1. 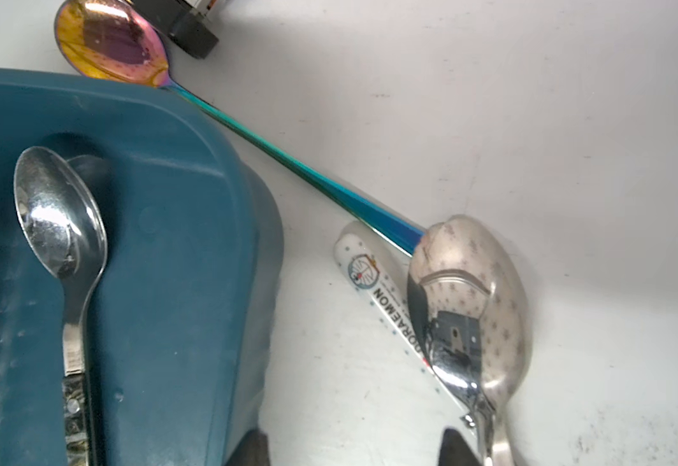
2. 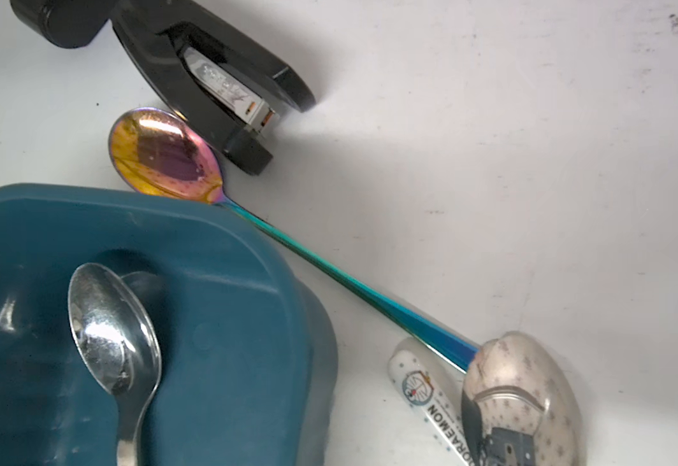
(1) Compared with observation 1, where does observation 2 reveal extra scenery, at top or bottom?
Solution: top
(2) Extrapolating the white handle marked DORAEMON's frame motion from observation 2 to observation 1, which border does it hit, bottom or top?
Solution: top
